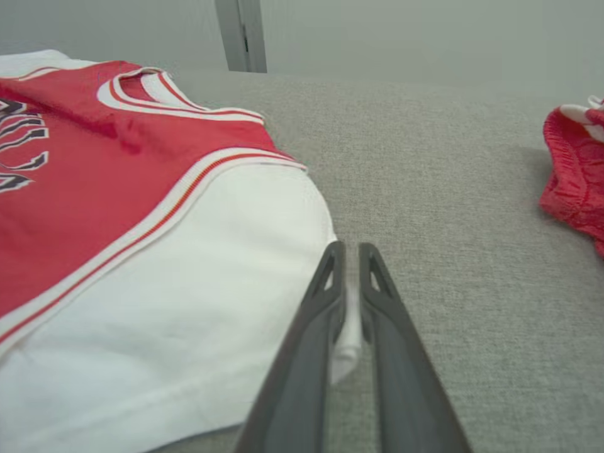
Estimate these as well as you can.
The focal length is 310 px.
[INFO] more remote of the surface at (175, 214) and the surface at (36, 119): surface at (36, 119)
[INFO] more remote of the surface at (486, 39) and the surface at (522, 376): surface at (486, 39)
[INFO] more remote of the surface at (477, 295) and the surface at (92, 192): surface at (92, 192)
